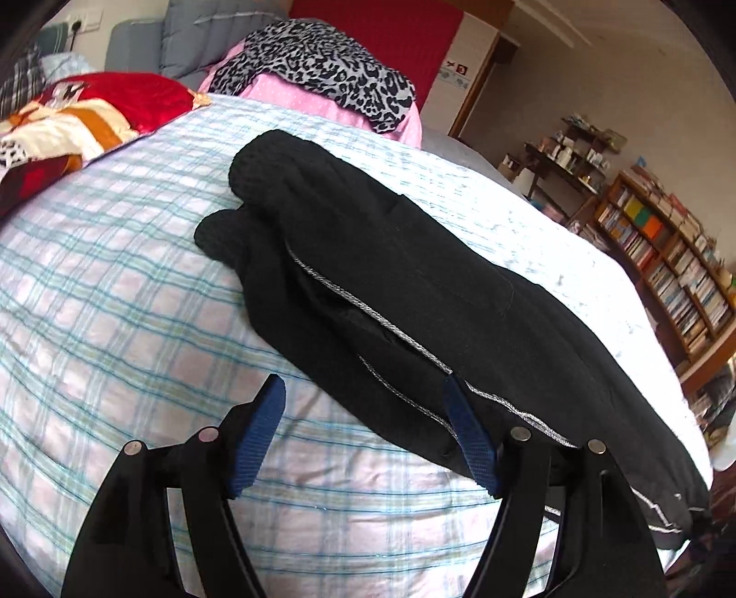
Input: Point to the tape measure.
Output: not in the image
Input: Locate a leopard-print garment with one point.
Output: (322, 69)
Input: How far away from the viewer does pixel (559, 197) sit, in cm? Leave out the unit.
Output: 248.4
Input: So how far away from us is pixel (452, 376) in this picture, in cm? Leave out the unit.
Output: 10.4
